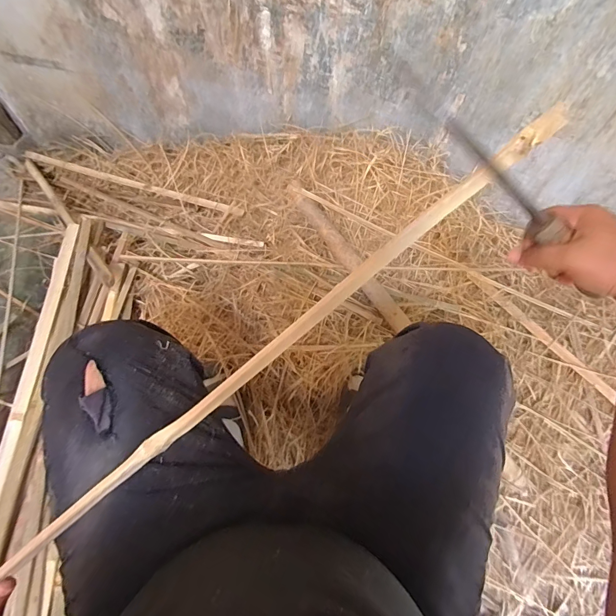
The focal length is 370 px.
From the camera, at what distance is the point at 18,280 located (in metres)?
0.833

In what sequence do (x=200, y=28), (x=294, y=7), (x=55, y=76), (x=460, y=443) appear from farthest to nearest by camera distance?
(x=55, y=76) > (x=200, y=28) > (x=294, y=7) > (x=460, y=443)

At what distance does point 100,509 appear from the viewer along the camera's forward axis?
0.409 meters

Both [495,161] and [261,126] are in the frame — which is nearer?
[495,161]

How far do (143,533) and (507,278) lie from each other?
0.891m

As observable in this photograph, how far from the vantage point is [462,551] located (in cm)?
39.1

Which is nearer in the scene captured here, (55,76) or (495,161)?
(495,161)

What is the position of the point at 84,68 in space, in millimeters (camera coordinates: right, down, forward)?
(-551, -598, 896)

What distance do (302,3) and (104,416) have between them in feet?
2.464

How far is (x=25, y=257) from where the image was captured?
2.811ft

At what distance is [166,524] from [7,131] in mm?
1215

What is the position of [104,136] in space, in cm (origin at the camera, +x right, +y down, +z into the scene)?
(-59.0, -50.3, 106.5)

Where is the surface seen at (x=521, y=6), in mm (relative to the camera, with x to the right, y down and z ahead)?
(357, -506, 568)

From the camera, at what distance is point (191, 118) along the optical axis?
0.945m

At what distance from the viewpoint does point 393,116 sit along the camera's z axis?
80.8 cm

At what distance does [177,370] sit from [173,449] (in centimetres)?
9.5

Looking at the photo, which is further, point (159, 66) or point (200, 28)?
point (159, 66)

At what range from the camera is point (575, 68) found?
629 mm

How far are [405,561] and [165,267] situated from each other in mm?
748

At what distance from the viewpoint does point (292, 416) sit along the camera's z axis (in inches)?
30.96

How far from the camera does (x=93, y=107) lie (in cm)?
99.5

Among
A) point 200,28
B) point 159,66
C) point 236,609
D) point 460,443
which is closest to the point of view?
point 236,609

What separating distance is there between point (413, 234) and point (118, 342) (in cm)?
36.2
